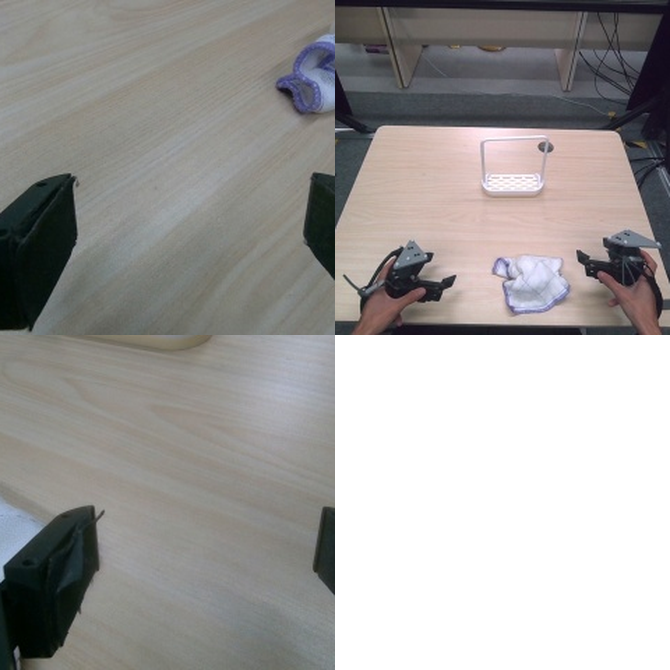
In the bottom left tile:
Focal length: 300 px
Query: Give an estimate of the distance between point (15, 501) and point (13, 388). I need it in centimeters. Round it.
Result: 12 cm
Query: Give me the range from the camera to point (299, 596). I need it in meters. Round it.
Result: 0.14 m
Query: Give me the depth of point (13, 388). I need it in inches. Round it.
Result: 10 in
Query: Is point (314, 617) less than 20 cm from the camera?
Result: yes
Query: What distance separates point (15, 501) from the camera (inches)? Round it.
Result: 7 in
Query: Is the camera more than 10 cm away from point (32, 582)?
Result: no
